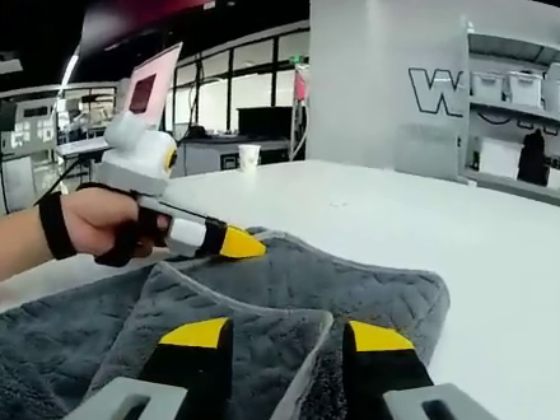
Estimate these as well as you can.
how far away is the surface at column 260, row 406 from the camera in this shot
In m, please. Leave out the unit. 0.10
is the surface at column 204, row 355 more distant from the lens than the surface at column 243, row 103 No
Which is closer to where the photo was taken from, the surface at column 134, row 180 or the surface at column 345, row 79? surface at column 134, row 180
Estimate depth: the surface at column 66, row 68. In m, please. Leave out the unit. 3.49
